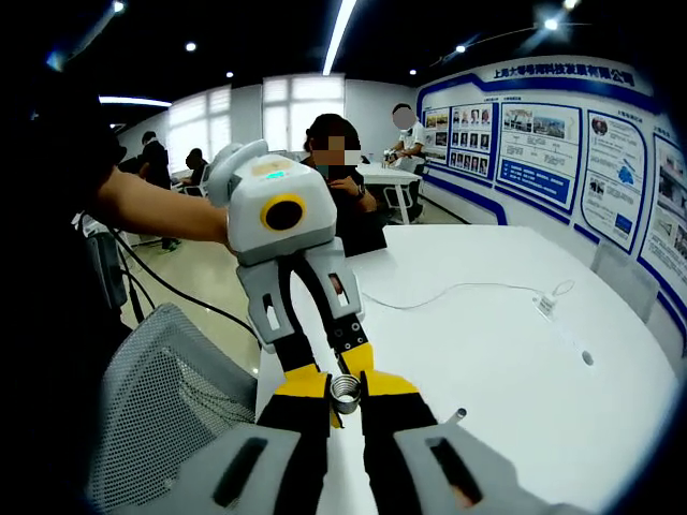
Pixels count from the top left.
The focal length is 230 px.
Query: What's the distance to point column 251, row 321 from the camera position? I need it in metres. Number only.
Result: 0.14
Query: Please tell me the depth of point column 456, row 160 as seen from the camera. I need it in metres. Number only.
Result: 2.96
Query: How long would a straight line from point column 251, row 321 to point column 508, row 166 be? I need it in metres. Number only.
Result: 2.93
